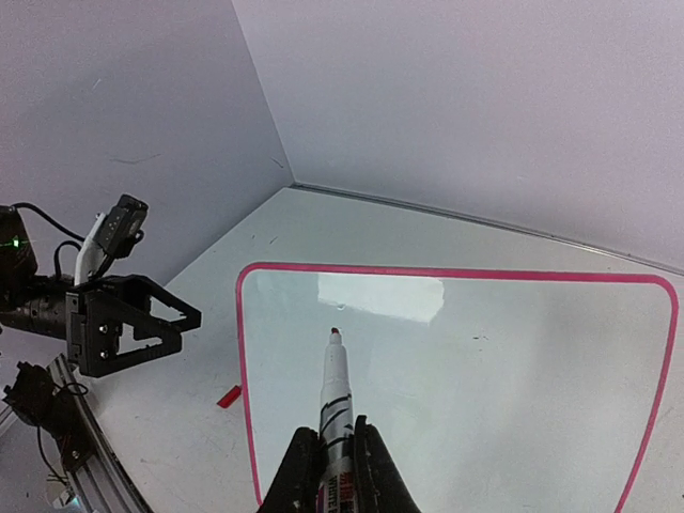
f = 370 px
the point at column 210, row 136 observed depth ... 80 centimetres
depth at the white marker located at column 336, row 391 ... 10 centimetres
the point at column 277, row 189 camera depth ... 100 centimetres
